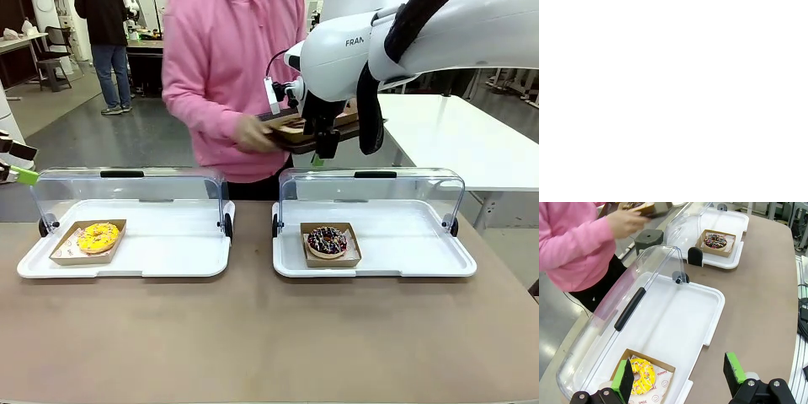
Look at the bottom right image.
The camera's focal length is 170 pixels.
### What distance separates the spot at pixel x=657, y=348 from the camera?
The scene depth at the spot at pixel x=657, y=348 is 0.448 m.

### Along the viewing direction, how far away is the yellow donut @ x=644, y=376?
The distance between the camera and the yellow donut @ x=644, y=376 comes out to 0.375 m.

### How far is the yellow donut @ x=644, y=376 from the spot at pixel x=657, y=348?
The 3D distance between the yellow donut @ x=644, y=376 and the spot at pixel x=657, y=348 comes to 0.095 m.

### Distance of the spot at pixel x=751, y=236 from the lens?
The distance from the camera to the spot at pixel x=751, y=236 is 0.696 m.

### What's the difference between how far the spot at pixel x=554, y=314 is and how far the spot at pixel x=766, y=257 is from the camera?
Measured from the camera, the spot at pixel x=554, y=314 sits behind the spot at pixel x=766, y=257 by 1.172 m.

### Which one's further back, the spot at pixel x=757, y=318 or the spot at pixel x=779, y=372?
In terms of distance to the camera, between the spot at pixel x=757, y=318 and the spot at pixel x=779, y=372 the larger belongs to the spot at pixel x=757, y=318.

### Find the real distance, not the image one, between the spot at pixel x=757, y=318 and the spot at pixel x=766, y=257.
As the crow flies, the spot at pixel x=757, y=318 to the spot at pixel x=766, y=257 is 0.300 m.

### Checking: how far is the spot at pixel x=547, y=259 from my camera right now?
The z-distance from the camera to the spot at pixel x=547, y=259 is 0.364 m.

